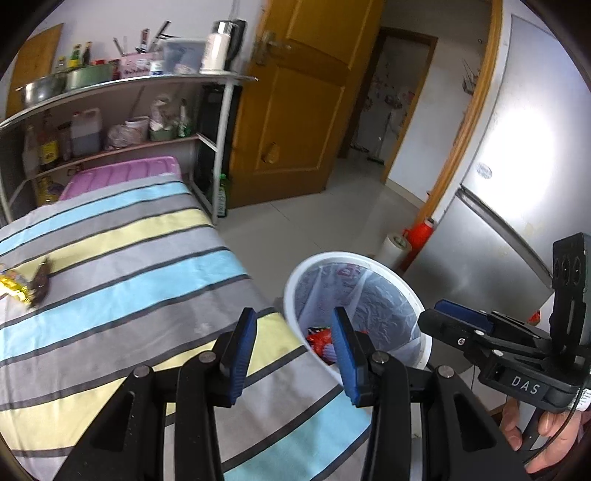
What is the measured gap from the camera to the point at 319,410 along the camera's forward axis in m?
0.156

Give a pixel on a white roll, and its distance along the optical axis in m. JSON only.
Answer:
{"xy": [395, 246], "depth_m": 0.905}

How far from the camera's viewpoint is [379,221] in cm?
162.4

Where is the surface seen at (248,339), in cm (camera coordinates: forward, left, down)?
(9.8, 2.0, 3.9)

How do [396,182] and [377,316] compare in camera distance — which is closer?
[377,316]

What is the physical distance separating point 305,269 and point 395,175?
241.5cm

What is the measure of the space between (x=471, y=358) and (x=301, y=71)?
1.267 m

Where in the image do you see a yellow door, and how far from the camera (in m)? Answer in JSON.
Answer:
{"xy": [296, 93], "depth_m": 0.968}

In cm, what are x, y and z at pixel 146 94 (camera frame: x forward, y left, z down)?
(75.7, 74.1, -81.2)

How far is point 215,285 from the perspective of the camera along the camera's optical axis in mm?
228

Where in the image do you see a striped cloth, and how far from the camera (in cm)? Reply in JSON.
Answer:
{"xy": [129, 259], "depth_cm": 21.8}

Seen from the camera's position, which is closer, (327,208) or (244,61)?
(244,61)

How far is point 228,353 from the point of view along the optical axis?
79mm

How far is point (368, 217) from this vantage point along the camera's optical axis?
5.311 feet

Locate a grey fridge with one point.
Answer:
[517, 167]

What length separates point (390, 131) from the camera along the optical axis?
306.6 centimetres

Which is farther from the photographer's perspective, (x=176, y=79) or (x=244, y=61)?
(x=244, y=61)

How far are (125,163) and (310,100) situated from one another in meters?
1.008

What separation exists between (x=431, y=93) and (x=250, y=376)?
2.647 m

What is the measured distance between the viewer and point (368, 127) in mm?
2820

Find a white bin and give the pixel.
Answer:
(421, 307)

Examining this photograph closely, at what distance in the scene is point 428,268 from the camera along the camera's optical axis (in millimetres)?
686

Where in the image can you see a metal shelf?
[122, 89]
